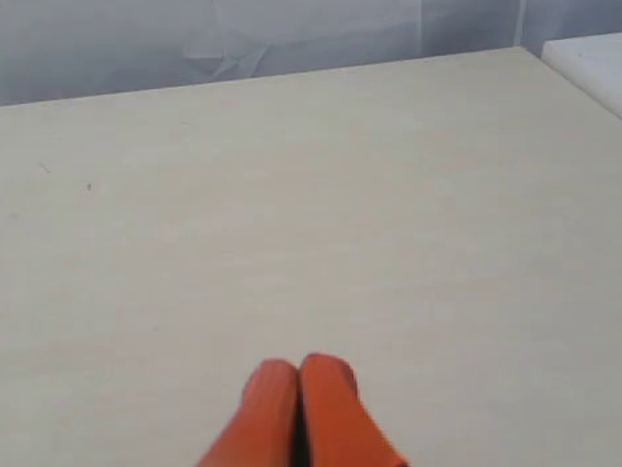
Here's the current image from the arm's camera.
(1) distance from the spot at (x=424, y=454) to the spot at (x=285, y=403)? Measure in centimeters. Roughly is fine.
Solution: That's roughly 23 cm.
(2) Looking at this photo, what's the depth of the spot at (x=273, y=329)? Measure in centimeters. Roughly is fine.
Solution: Around 37 cm.
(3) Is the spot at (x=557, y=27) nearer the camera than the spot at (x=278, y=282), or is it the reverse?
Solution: Closer: the spot at (x=278, y=282)
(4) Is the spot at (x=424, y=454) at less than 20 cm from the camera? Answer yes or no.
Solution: No.
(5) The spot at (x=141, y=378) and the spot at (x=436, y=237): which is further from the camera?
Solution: The spot at (x=436, y=237) is farther.
